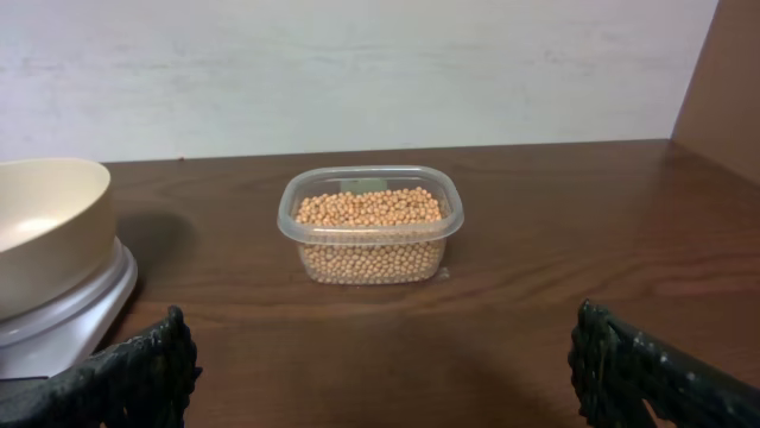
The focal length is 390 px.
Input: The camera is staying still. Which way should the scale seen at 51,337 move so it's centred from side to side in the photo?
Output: right
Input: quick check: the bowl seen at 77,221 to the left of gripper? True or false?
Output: true
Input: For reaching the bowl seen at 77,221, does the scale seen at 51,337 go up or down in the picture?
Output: up
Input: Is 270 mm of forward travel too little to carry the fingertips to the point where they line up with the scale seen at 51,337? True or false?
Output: false
